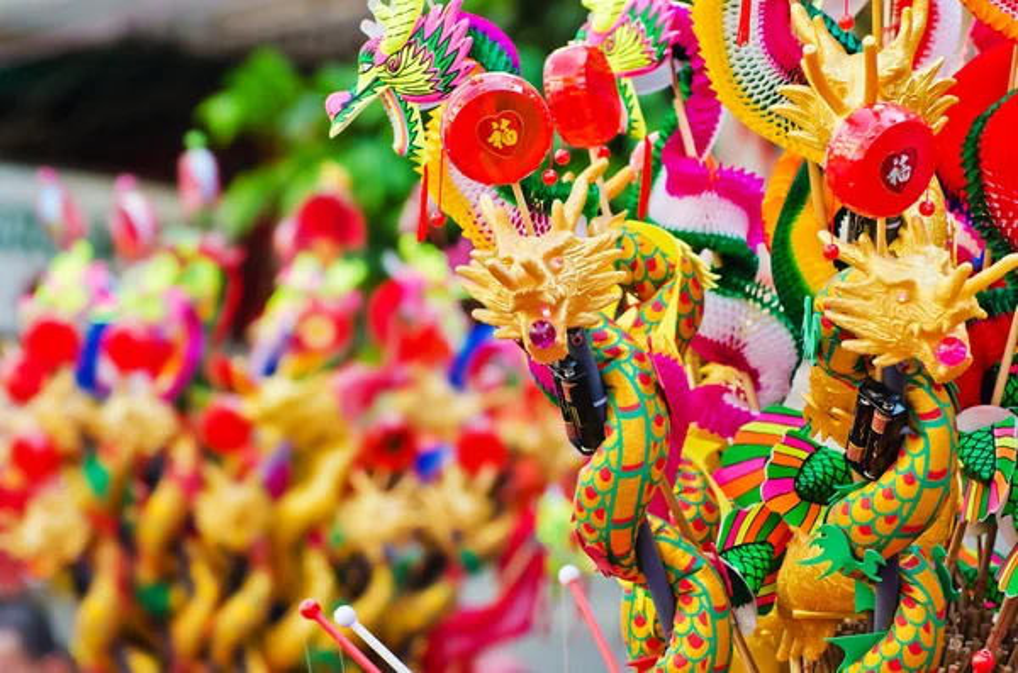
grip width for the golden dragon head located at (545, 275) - 8.6 centimetres.
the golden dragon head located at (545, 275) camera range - 106.7 centimetres.
